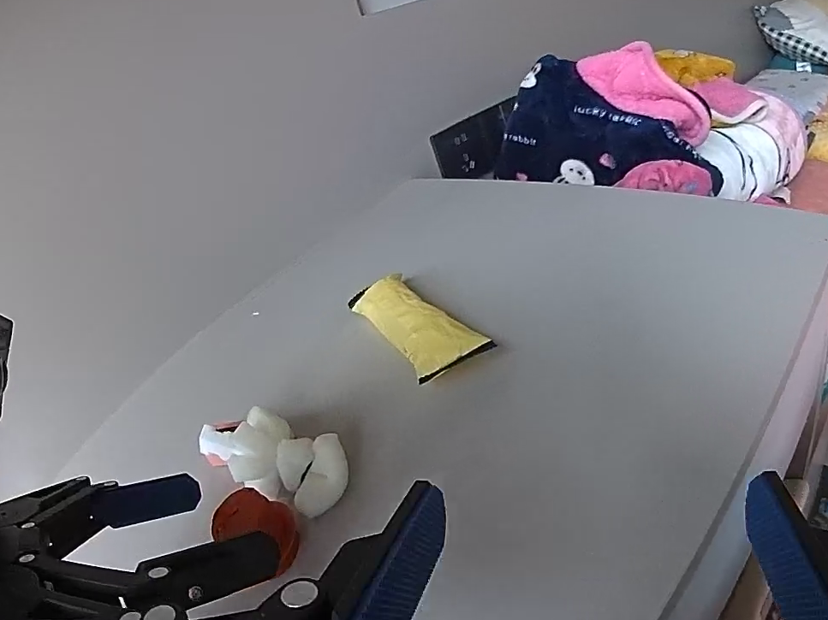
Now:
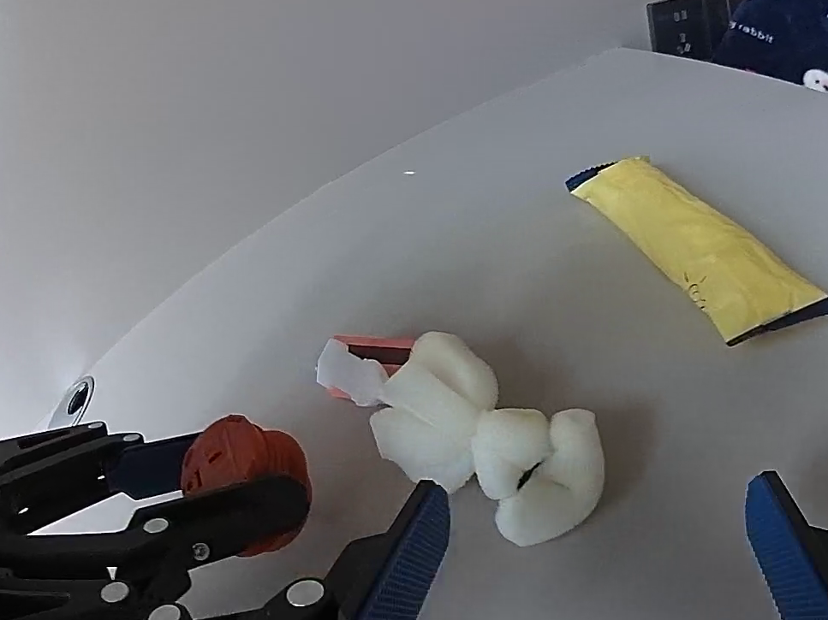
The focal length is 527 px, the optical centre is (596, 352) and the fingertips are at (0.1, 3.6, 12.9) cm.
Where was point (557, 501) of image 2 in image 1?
[322, 486]
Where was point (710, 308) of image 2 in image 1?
[415, 364]
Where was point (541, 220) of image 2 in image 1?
[338, 334]
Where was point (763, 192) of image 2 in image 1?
[478, 280]
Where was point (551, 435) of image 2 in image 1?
[314, 448]
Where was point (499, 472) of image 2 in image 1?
[290, 474]
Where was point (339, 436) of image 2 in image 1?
[217, 480]
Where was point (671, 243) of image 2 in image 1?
[397, 330]
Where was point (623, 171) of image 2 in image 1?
[377, 289]
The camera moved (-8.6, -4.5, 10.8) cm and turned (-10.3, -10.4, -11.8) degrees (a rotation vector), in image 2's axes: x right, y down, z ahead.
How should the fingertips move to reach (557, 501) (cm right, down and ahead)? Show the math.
Match in image 1: (322, 486)
Lens distortion: large, but it has little effect on this depth
Without the rotation = (322, 486) rotated by (10.3, 10.4, 11.8) degrees = (428, 339)
Shift in y = 339 - 501 = -162 px
Pixels from centre = 339 - 352 = -13 px
Depth = (focal length * move down - pixels from centre * move ahead) / shift = (527 * (-4.5) - (-13) * 10.8) / (-162) = (-2371.5 - (-140.4)) / (-162) = -2231.1 / (-162) = 13.8 cm
Right of the camera = (x - centre x) * depth / focal length = (557 - 596) * 13.8 / 527 = -1.0 cm
Down from the camera = (y - centre y) * depth / focal length = (501 - 352) * 13.8 / 527 = 3.9 cm
Offset = (right, down, depth) - fingertips = (-1.0, 3.9, 13.8) - (0.1, 3.6, 12.9) = (-1.1, 0.3, 0.9) cm
Between the fingers? maybe
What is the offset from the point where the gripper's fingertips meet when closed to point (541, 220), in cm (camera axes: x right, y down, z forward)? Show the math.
Match in image 1: (338, 334)
Lens distortion: too large to triangulate
Depth: about 26.4 cm
Right of the camera: about -2.8 cm
Down from the camera: about -6.8 cm
Offset = (right, down, depth) - fingertips = (-2.8, -6.8, 26.4) - (0.1, 3.6, 12.9) = (-2.9, -10.4, 13.5) cm
Between the fingers? no
